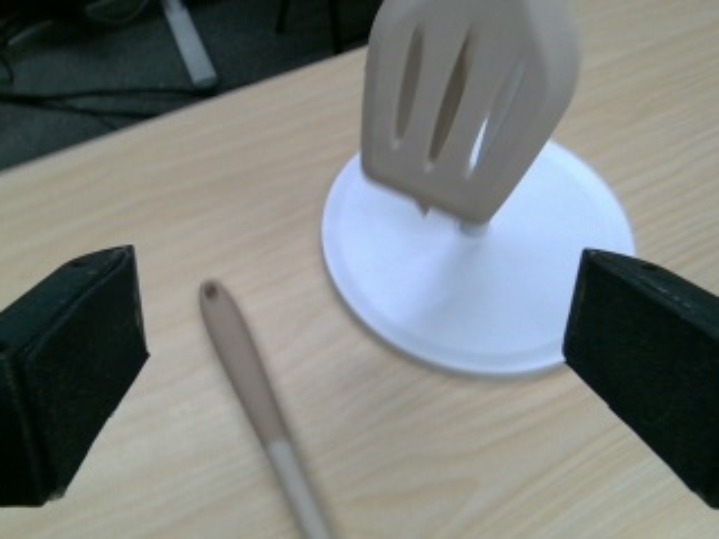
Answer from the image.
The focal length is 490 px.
Query: Which is more close to camera, the point at column 10, row 180 or the point at column 198, row 457?
Result: the point at column 198, row 457
Query: Please compare the point at column 610, row 492 and the point at column 162, row 147 and say which is nearer to the camera.
Result: the point at column 610, row 492
Query: Quick check: how far is the point at column 162, row 147 from the point at column 342, row 99? No need to be exact. Say it as you would aloud.
Result: one hundred fifty-nine millimetres
Query: How much farther into the scene does the point at column 342, row 99 lie than the point at column 412, row 180? No need to be exact. Say it as you would aloud.
Result: two hundred millimetres
